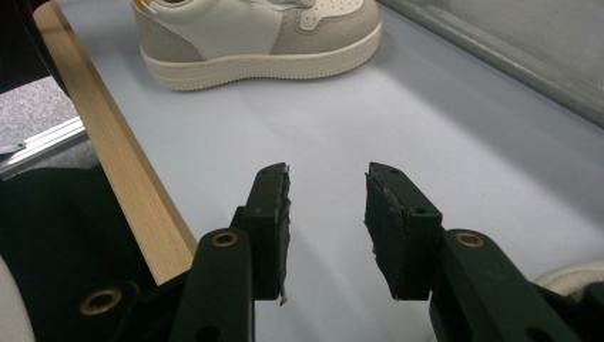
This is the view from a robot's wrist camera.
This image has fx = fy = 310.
Which of the spot at (321, 197) and the spot at (375, 59) is at the greater distance from the camera?
The spot at (375, 59)
The spot at (495, 191) is further than the spot at (275, 308) by how much (m)?
0.025 meters
I want to know how far the spot at (321, 197) is from the spot at (96, 278). Report lengths in m.
0.134 meters
depth check: the spot at (432, 40) beyond the spot at (299, 275)? Answer yes or no.
Yes
How much distance separates the camera from the spot at (96, 278) (m)?
0.172 meters
If I drew a straight line from the spot at (432, 40) to the spot at (299, 275), how long would it be (m)?
0.199 meters
